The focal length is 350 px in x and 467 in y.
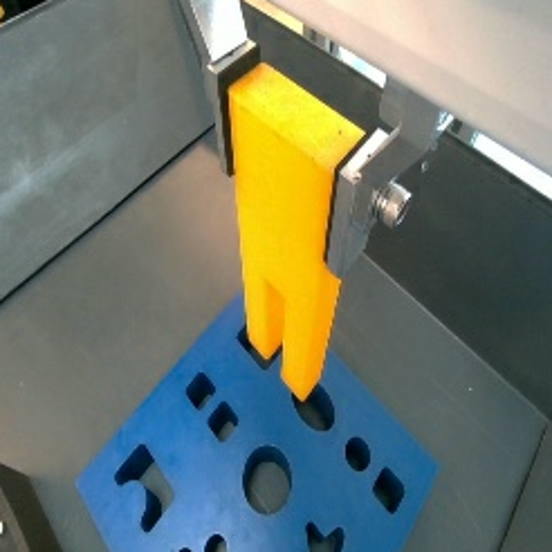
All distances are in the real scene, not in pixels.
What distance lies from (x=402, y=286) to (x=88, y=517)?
0.392 metres

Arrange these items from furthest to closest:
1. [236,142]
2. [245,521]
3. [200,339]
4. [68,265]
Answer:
[68,265] → [200,339] → [245,521] → [236,142]

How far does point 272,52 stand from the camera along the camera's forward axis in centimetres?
42.6

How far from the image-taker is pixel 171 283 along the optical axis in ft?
1.446

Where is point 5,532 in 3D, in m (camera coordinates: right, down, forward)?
(-0.250, 0.178, 0.318)

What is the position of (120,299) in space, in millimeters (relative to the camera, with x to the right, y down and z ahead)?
(-194, 22, 430)

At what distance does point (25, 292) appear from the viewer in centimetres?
43.3

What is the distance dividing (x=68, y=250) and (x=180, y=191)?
6.33 inches

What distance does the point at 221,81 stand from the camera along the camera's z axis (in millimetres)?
128

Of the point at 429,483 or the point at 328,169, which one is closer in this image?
the point at 328,169

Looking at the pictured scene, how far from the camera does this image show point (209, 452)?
0.311 meters

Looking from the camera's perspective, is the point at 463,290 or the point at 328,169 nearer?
the point at 328,169

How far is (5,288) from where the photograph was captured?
1.396 feet

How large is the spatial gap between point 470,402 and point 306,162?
1.177ft

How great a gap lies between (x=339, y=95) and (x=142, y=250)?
288 mm

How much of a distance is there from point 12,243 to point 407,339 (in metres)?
0.493

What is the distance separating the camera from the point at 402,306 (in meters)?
0.432

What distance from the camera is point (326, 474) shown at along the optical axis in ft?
0.999

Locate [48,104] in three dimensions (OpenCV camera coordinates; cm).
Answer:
(-30.0, -17.0, 45.0)

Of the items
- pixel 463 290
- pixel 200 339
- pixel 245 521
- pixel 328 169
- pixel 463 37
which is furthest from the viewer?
pixel 463 290

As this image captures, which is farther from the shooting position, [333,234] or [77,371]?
[77,371]

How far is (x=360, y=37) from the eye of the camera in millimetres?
79

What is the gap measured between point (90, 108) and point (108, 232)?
0.131m
